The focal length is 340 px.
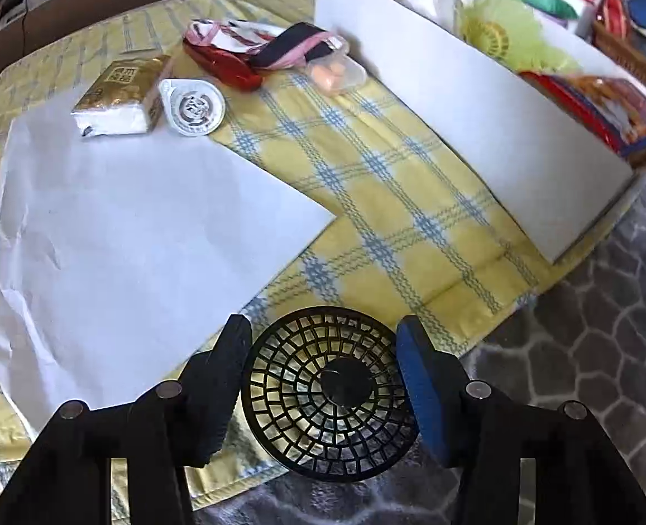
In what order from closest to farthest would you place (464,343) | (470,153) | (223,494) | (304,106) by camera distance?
(223,494)
(464,343)
(470,153)
(304,106)

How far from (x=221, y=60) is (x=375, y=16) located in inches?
4.54

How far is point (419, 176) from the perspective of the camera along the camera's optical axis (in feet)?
0.56

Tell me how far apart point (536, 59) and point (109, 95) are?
0.938 ft

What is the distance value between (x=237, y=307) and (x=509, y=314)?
11.5 cm

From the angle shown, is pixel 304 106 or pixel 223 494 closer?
pixel 223 494

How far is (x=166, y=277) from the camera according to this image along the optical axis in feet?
0.44

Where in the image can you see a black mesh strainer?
(331,397)

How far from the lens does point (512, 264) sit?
0.15m

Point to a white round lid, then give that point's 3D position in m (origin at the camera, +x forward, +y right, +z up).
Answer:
[191,106], at (0.171, -0.075, 0.087)

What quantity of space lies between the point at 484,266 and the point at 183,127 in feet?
0.59

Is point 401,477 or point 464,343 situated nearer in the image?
point 401,477

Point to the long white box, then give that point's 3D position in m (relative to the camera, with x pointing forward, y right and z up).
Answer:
[493, 118], at (0.140, 0.082, 0.068)

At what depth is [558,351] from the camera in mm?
128

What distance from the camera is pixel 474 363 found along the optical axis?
0.12m

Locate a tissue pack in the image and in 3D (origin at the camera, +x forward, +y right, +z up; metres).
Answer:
[121,101], at (0.163, -0.120, 0.094)

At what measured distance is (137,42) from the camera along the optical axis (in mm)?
264

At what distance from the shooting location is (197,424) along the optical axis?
0.235 feet

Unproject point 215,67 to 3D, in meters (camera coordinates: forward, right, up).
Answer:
(0.216, -0.080, 0.143)

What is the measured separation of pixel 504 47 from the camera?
186 millimetres

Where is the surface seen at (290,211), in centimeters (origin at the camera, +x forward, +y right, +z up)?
(15.6, -1.5, 2.3)
